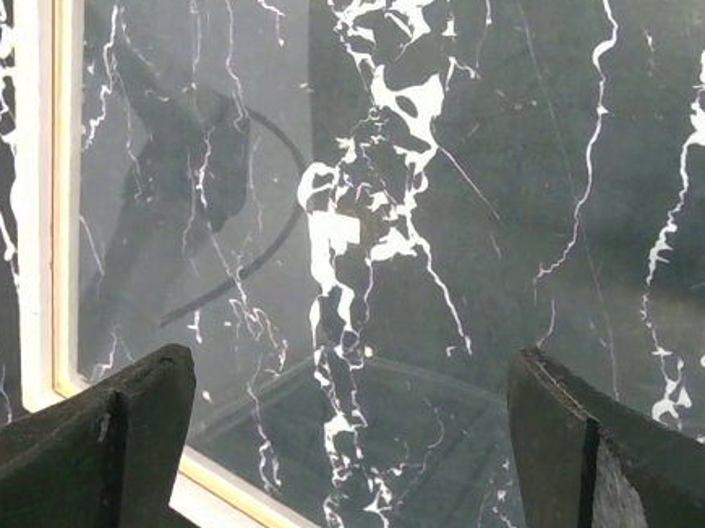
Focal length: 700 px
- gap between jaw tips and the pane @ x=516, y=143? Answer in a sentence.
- The distance separating the pane @ x=516, y=143 from the fingertips is 10.7 cm.
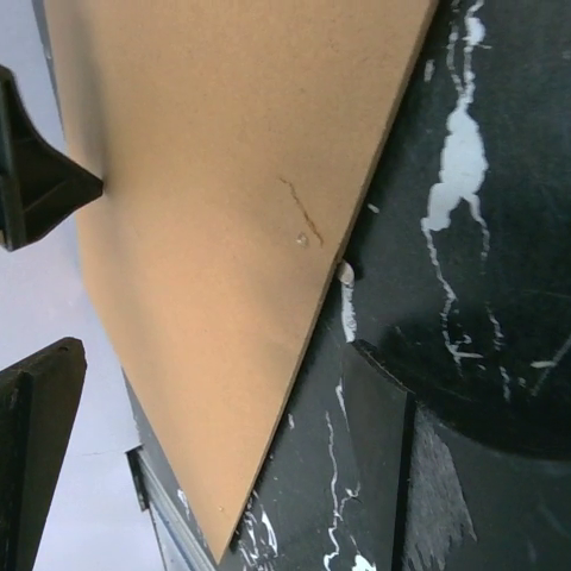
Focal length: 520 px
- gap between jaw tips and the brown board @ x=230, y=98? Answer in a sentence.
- The distance separating the brown board @ x=230, y=98 from the fingertips is 8.8 cm.
